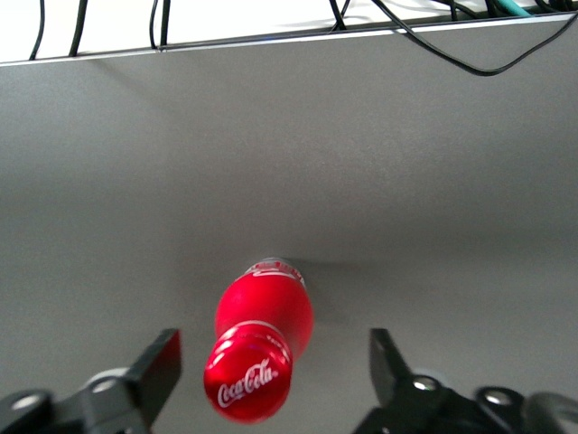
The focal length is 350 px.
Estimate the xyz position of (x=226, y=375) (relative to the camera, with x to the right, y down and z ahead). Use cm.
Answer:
(-2.0, 4.8, 10.6)

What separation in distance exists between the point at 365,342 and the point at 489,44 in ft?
0.87

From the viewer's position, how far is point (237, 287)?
6.78 inches

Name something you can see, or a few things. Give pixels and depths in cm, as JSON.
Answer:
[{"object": "coke bottle", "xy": [259, 349], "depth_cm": 10.8}]

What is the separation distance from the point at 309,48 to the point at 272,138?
8.2cm

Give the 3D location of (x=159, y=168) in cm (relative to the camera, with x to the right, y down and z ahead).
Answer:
(-11.0, -4.0, 28.5)

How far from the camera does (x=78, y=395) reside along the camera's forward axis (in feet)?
0.32

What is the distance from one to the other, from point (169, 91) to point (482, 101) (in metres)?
0.26

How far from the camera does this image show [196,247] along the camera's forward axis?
28.3cm

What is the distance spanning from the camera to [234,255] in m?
0.28

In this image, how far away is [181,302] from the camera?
28.1 centimetres

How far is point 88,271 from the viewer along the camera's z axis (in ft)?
0.92

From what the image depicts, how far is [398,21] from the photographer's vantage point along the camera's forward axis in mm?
282

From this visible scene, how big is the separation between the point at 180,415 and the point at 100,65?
29.2 cm

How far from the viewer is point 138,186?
28.5cm
